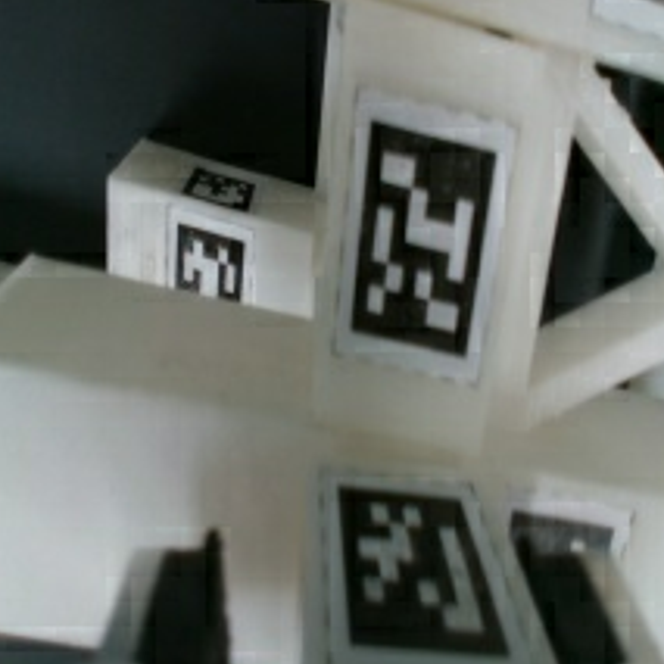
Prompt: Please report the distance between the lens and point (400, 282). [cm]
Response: 8.2 centimeters

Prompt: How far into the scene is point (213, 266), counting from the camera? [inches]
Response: 5.9 inches

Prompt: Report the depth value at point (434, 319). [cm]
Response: 8.3 centimeters

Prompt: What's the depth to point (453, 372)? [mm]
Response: 85 millimeters

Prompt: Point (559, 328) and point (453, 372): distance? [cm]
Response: 3.3 centimeters

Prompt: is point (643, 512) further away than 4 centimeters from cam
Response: yes

